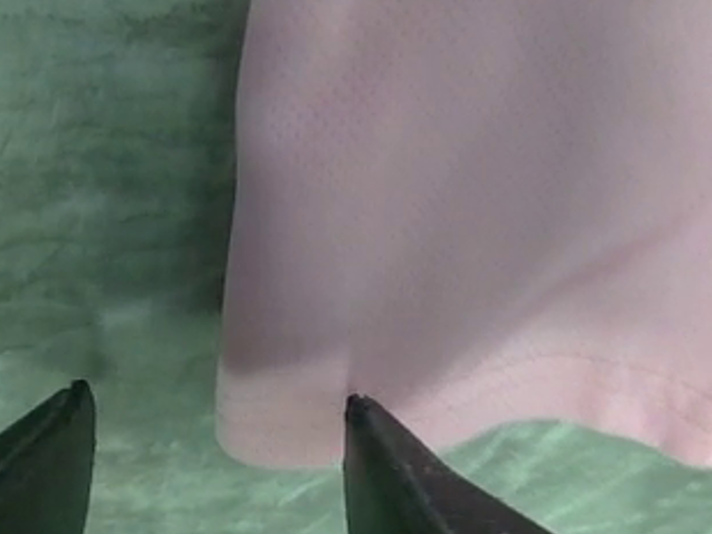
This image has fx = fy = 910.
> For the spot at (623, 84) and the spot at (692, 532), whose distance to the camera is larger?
The spot at (692, 532).
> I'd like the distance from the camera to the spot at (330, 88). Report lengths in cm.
11.9 cm.
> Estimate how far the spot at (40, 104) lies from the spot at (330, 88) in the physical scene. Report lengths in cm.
3.7 cm.
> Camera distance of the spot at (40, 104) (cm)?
11.0 cm.
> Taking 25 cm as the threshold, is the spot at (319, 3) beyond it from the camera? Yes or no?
No.
